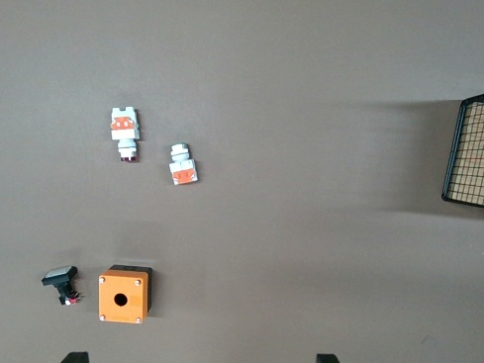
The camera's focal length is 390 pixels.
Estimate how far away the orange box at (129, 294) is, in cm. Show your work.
True span ≈ 8.1 cm
Endpoints: (99, 293), (151, 295)
Apparent span = √((151 − 99)² + (295 − 293)²) = 52 px
Distance from the camera = focal length × true span ÷ apparent span = 390 × 8.1 ÷ 52 = 60.8 cm
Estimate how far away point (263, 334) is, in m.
0.678
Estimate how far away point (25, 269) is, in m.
0.677
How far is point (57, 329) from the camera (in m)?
0.696
